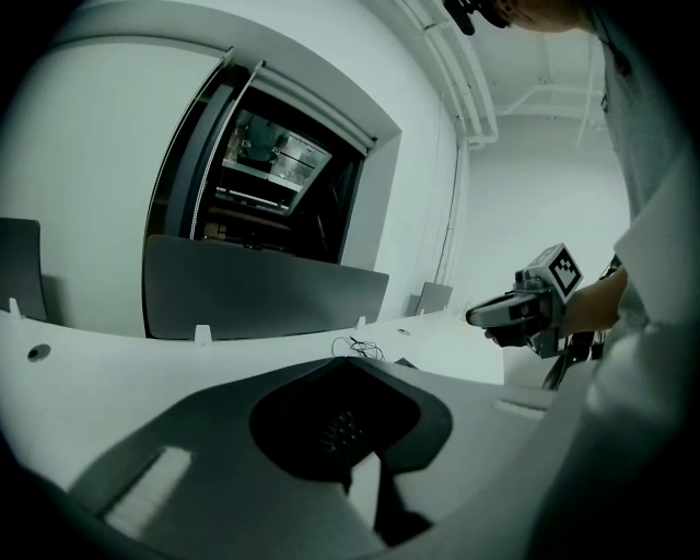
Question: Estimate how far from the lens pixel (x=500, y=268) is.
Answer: About 4.5 feet.

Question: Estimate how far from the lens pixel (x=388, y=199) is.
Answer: About 2.4 feet.

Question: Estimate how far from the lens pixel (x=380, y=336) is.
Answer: About 2.2 feet.

